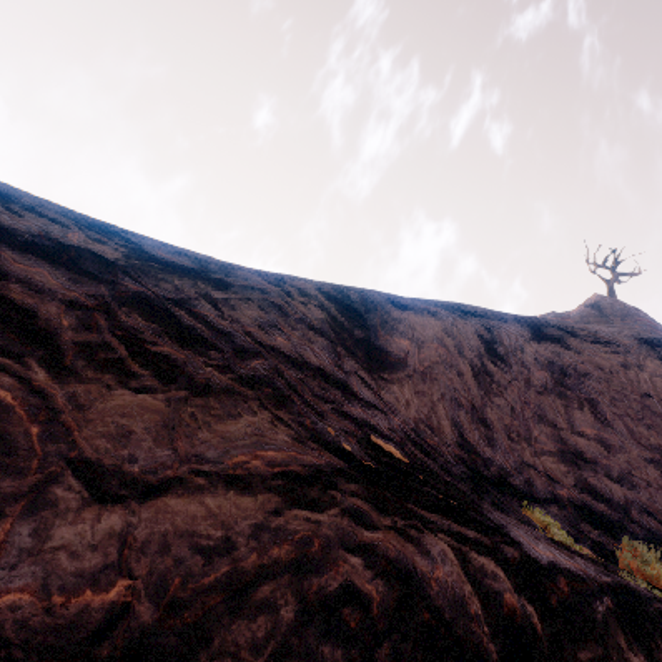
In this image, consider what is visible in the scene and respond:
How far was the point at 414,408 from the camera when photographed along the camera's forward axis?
265 inches

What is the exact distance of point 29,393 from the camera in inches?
118

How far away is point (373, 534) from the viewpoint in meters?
2.99

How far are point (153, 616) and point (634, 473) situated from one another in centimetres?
821

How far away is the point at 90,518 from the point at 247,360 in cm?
232

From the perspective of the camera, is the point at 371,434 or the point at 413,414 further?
the point at 413,414

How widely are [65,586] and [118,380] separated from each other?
1466mm

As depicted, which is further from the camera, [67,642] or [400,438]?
[400,438]

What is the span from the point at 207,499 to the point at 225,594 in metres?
0.56

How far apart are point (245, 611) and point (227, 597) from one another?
99 mm

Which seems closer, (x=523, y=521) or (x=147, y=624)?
(x=147, y=624)

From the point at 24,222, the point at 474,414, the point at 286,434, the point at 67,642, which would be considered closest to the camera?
the point at 67,642

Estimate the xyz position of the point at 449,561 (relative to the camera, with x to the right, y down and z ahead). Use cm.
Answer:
(69, 131, 305)

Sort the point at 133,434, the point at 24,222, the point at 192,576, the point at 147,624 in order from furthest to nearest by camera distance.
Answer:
the point at 24,222 → the point at 133,434 → the point at 192,576 → the point at 147,624

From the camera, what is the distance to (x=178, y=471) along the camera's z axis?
2.98m

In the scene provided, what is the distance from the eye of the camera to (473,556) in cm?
318

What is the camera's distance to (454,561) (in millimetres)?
3074

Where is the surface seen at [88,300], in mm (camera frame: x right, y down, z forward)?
(-1801, -233, 4117)

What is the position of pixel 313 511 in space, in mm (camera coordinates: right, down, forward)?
(-88, 1020, 3064)

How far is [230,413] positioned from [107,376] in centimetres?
82

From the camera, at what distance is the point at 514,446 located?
769 centimetres

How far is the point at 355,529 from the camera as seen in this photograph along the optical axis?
2.99 m

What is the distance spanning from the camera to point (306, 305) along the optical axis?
22.8ft
